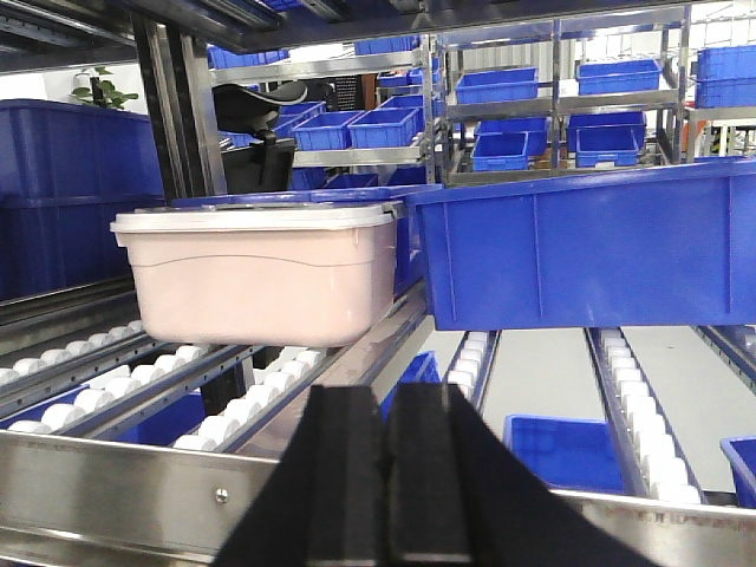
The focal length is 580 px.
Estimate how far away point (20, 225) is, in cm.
96.9
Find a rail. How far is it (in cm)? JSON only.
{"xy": [143, 484], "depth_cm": 38.2}
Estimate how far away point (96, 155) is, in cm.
103.3
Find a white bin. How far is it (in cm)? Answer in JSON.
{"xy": [261, 278], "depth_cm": 63.2}
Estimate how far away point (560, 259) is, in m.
0.65
